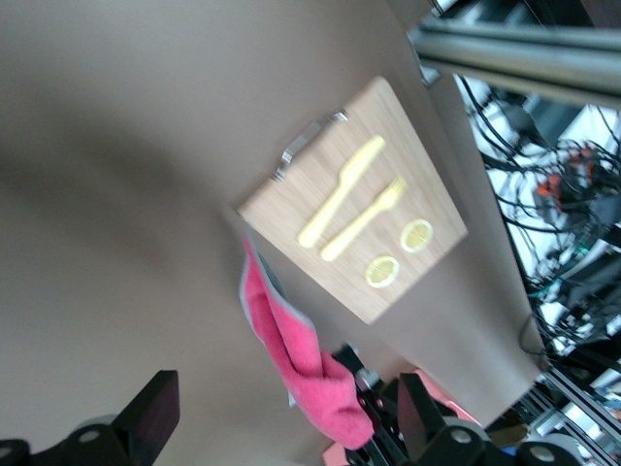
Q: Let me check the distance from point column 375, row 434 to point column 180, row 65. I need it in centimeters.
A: It comes to 41.5 cm.
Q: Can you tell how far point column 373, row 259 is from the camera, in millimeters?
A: The camera is 591 mm from point column 373, row 259.
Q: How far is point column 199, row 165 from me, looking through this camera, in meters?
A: I'd say 0.412 m.
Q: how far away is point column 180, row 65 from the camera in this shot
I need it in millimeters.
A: The depth is 356 mm.
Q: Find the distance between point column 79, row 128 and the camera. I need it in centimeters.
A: It's about 34.8 cm away.
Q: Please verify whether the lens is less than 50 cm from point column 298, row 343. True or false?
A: true
